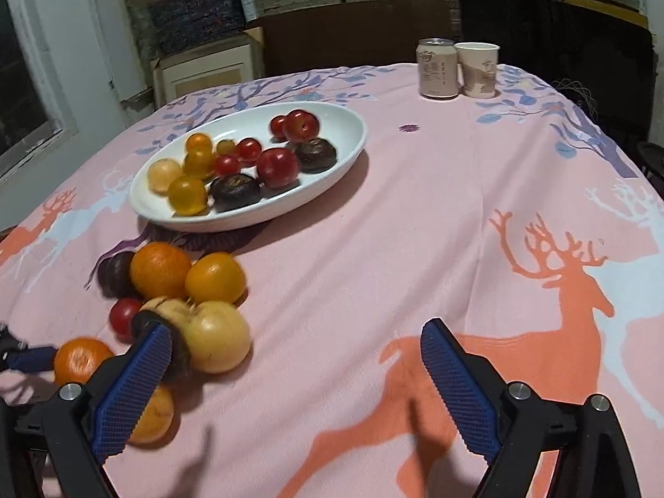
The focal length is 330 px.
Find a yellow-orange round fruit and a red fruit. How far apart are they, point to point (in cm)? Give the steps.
Yellow-orange round fruit: at (160, 267), depth: about 20.3 cm
Red fruit: at (278, 166), depth: about 27.1 cm
Offset across the image: about 10.8 cm
Depth offset = 27.1 - 20.3 = 6.8 cm
Total distance = sqrt(offset across the image^2 + depth offset^2) = sqrt(10.8^2 + 6.8^2) = 12.8 cm
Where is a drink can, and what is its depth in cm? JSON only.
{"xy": [435, 54], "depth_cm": 39.7}
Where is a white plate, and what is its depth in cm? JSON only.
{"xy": [343, 128], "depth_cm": 34.7}
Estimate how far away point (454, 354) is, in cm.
8.7
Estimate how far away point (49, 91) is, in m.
1.077
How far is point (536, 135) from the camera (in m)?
0.283
